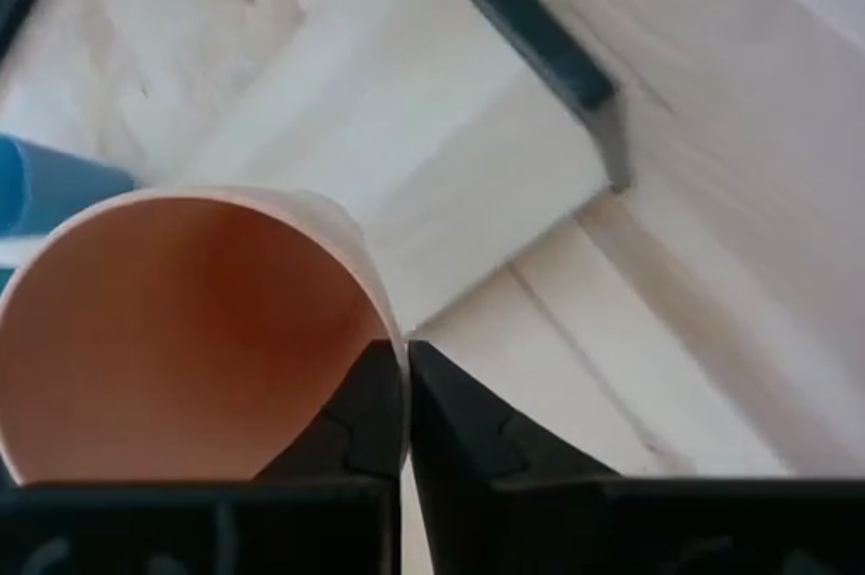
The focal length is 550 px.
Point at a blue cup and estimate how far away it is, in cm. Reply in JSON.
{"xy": [34, 184], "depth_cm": 39.2}
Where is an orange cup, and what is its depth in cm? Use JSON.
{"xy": [198, 368], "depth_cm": 15.4}
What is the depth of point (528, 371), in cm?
32.2
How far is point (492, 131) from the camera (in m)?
0.29
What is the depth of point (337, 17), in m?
0.33
